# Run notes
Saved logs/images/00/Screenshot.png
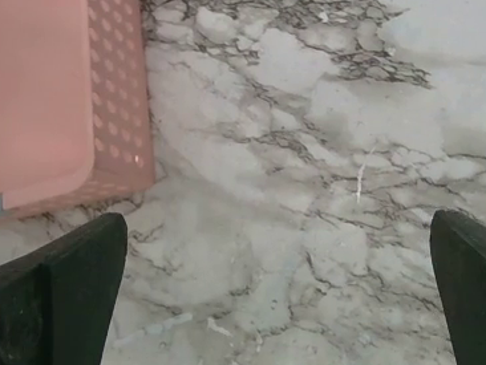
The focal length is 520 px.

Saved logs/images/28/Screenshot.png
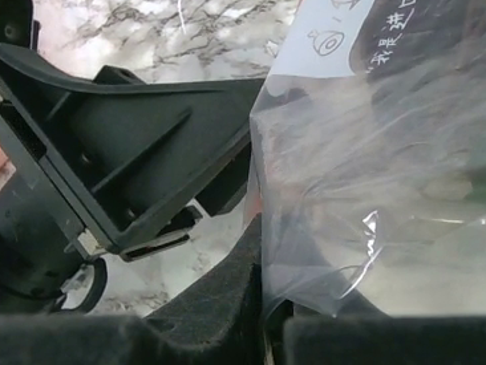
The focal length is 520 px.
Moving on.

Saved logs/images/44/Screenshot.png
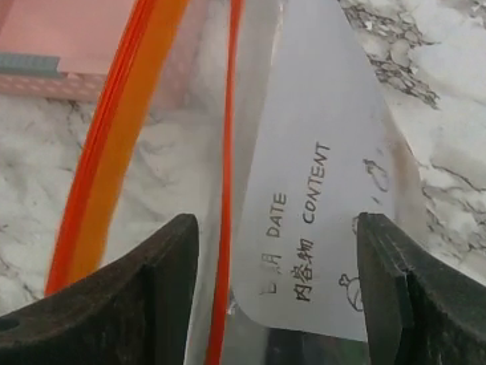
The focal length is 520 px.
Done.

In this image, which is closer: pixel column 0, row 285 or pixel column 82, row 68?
pixel column 82, row 68
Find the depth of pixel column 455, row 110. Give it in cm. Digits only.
37.4
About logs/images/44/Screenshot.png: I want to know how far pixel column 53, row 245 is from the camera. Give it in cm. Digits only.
41.6
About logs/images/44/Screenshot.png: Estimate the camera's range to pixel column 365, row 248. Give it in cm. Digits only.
13.2
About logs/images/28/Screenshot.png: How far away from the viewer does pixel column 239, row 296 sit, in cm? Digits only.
8.8
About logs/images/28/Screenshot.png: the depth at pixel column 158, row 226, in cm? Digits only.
20.5
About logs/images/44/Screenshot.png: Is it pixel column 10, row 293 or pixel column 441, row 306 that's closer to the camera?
pixel column 441, row 306
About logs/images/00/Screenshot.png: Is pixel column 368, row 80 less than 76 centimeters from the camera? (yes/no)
Yes
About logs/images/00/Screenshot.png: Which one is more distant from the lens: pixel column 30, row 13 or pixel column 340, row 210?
pixel column 30, row 13
